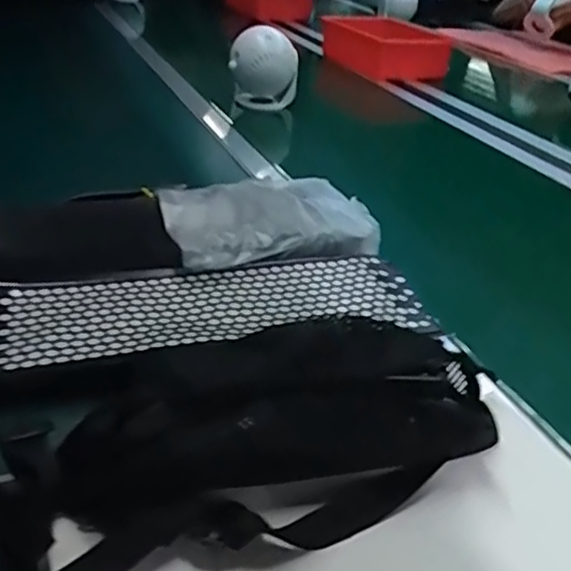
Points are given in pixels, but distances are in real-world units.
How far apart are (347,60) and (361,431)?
1123 millimetres

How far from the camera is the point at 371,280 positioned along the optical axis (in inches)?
24.06

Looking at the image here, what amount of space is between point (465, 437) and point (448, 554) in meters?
0.077

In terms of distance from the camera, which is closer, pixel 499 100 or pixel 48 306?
pixel 48 306

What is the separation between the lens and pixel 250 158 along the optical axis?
1118 millimetres

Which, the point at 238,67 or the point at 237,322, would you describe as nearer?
the point at 237,322

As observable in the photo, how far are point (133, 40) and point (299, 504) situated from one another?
6.074ft

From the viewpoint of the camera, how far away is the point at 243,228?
60.7 cm

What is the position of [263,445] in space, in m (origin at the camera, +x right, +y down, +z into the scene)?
(-0.014, 0.099, 0.405)

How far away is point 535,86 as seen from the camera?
185.3 centimetres

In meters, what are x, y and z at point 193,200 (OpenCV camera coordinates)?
(-0.095, -0.087, 0.677)

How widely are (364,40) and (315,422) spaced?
3.749 feet

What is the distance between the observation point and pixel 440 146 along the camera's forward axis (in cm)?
135.4

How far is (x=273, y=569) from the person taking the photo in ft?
1.215

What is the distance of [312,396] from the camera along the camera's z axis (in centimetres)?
41.1

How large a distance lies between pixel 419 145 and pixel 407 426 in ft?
3.324

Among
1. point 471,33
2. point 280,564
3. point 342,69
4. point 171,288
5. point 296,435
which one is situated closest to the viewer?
point 280,564

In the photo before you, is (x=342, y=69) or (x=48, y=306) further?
(x=342, y=69)

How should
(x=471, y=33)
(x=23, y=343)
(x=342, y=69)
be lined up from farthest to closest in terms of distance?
1. (x=471, y=33)
2. (x=342, y=69)
3. (x=23, y=343)

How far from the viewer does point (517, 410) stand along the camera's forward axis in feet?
1.635

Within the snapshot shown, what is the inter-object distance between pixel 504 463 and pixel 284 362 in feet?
0.586

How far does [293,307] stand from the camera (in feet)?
1.875

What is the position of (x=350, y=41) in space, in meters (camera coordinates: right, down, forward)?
(0.136, -0.509, 1.383)
